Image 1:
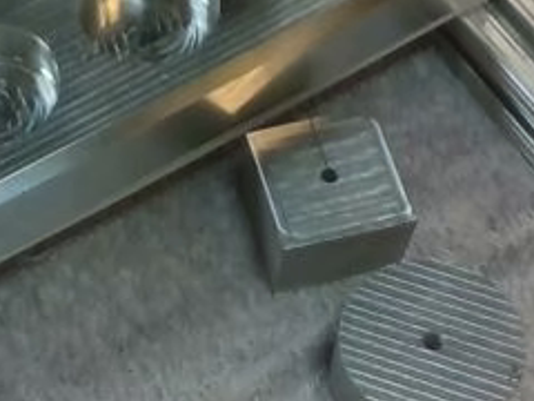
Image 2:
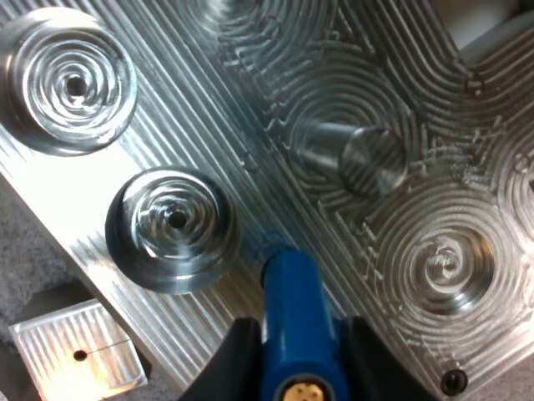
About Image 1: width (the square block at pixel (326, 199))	0.043 metres.
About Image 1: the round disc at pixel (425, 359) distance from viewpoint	0.362 metres.
